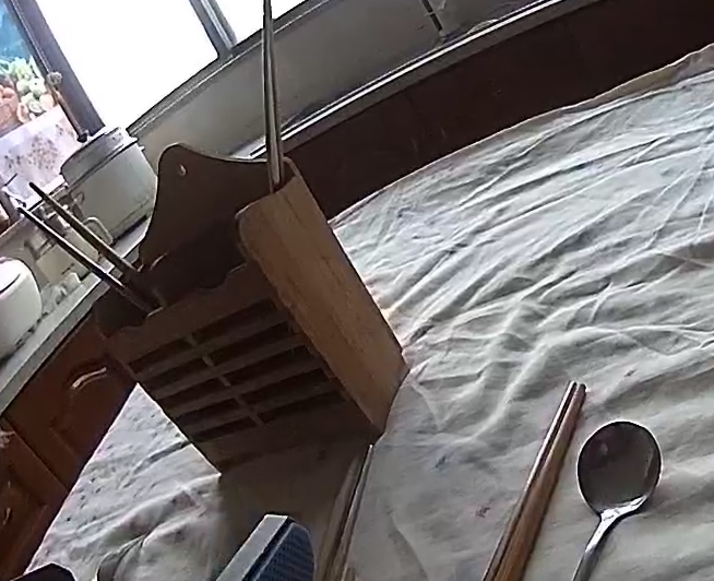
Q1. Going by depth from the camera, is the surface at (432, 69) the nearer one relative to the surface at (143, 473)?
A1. No.

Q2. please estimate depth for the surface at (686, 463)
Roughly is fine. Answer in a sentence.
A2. It's roughly 217 millimeters from the lens.

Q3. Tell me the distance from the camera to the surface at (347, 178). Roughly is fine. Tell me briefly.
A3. Close to 1499 millimeters.

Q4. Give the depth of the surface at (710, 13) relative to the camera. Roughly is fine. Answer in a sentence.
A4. That's 1079 millimeters.

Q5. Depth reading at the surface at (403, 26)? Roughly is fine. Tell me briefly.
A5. 1822 millimeters from the camera.

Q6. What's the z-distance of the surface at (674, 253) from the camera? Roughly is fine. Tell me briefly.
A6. Depth: 331 millimeters.

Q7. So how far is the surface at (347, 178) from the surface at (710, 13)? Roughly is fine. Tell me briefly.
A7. About 840 millimeters apart.

